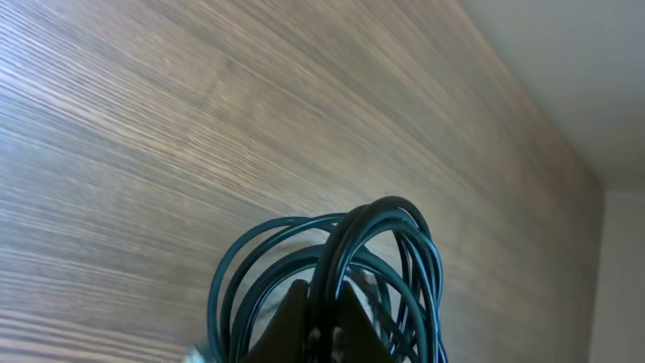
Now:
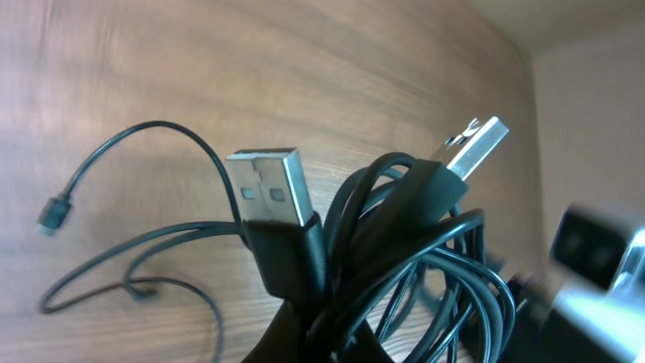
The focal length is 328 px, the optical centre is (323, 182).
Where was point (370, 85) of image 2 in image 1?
[451, 184]
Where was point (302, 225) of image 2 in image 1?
moved
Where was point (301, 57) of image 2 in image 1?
[400, 147]
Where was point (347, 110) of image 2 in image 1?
[425, 204]
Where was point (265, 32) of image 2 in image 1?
[376, 119]
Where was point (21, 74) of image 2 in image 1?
[185, 117]
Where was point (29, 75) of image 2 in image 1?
[190, 118]
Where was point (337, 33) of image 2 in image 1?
[434, 131]
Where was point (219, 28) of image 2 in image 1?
[341, 108]
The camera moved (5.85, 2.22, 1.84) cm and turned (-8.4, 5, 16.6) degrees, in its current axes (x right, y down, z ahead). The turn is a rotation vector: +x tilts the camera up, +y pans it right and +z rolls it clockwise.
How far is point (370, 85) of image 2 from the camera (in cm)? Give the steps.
Same point in image 1: (451, 184)
Lens distortion: small
With the camera's turn undone = (451, 184) rotated by (8.4, -5, -16.6) degrees = (410, 105)
Shift in x = 410 − 370 = 40 px
Pixels from centre = 410 − 323 = 87 px
Depth = (focal length × move right − pixels from centre × move ahead) ÷ shift = (328 × 5.85 − 87 × 1.84) ÷ 40 = (1918.8 − 160.08) ÷ 40 = 1758.72 ÷ 40 = 44.0 cm
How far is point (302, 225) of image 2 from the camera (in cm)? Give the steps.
Same point in image 1: it moved, so can't triangulate
Estimated depth ≈ 7.4 cm
